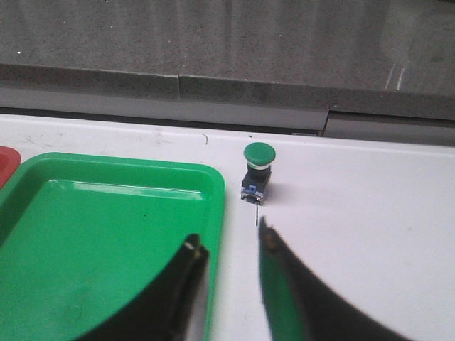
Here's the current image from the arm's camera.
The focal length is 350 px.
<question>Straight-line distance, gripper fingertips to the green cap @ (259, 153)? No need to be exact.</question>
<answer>Approximately 30 cm</answer>
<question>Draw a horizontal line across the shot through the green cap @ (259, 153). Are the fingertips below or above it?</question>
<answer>Below</answer>
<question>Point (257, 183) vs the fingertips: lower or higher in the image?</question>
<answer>Higher</answer>
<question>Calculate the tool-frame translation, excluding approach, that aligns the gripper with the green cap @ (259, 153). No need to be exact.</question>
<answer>4 cm to the right, 6 cm down</answer>
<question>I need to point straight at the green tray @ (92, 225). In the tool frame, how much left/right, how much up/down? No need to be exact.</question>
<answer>16 cm to the left, 14 cm down</answer>
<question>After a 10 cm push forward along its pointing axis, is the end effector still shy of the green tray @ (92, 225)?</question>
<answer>Yes</answer>
